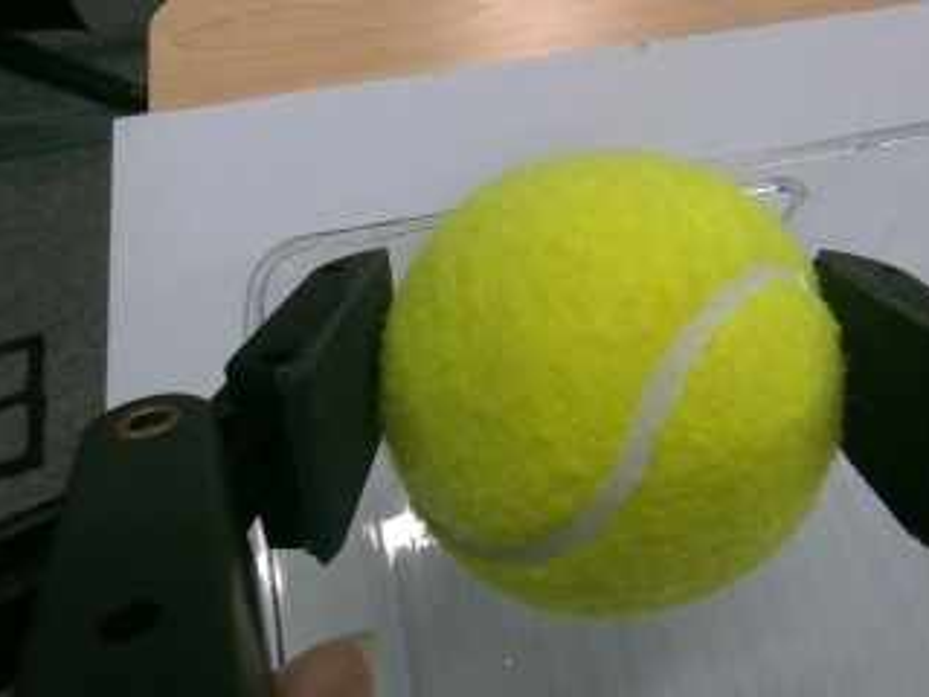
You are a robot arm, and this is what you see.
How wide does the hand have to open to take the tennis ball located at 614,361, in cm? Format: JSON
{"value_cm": 6.6}
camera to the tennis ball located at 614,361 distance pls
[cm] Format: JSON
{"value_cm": 7.6}
